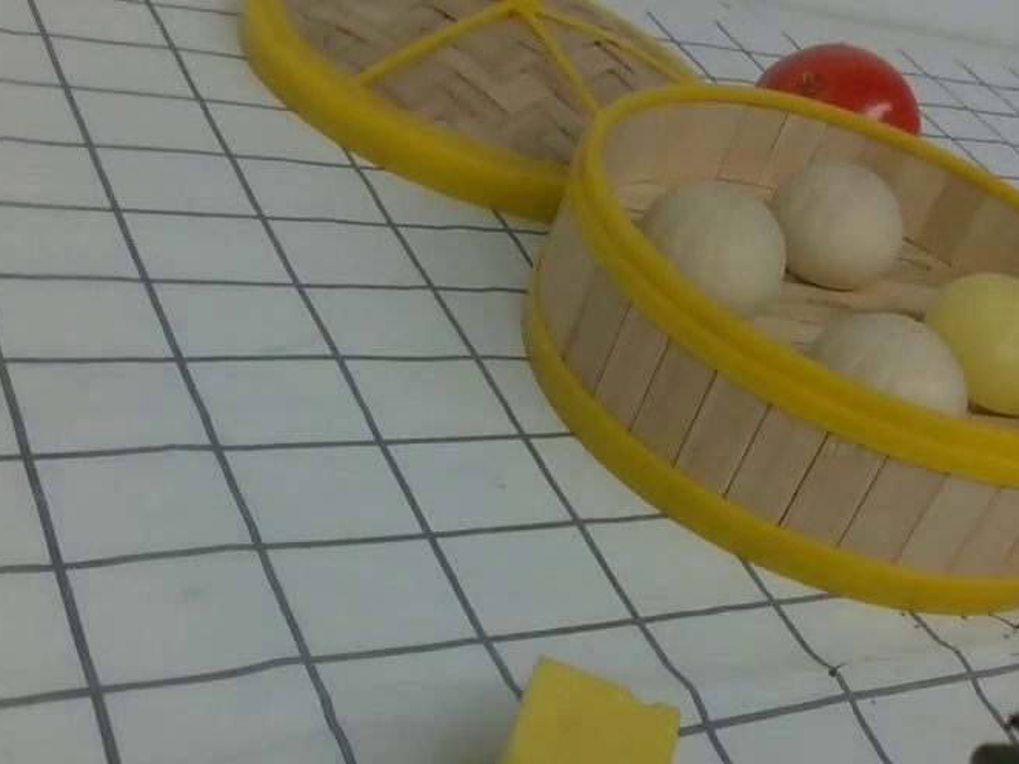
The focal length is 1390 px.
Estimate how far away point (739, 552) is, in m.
0.418
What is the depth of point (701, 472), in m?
0.412
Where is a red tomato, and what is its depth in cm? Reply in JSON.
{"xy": [838, 74], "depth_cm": 57.9}
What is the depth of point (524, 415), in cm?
43.7
